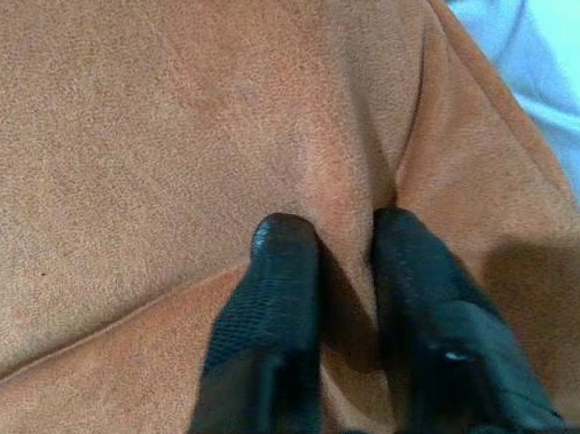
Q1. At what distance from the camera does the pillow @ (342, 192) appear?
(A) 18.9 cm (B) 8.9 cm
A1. (B) 8.9 cm

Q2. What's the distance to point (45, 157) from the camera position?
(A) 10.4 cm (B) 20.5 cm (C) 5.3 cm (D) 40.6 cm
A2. (A) 10.4 cm

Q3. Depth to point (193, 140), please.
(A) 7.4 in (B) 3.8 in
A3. (B) 3.8 in

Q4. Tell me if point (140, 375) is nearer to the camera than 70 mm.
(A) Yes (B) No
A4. (B) No

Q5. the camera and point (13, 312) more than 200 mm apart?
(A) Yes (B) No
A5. (B) No

